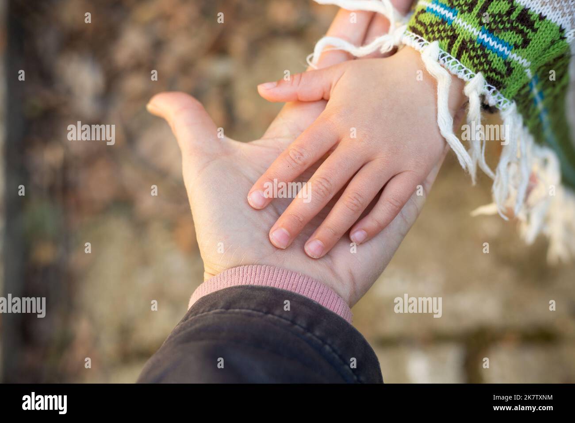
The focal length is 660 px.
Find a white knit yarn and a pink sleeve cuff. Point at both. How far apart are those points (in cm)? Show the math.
White knit yarn: at (444, 104), depth ≈ 32.4 cm
Pink sleeve cuff: at (277, 282), depth ≈ 30.0 cm
Gap across the image ≈ 11.9 cm
Depth gap = 32.4 − 30.0 = 2.4 cm
Total distance = √(gap across the image² + depth gap²) = √(11.9² + 2.4²) = 12.1 cm
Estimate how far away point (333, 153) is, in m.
0.324
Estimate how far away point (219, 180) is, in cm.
32.7
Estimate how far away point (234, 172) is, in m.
0.333
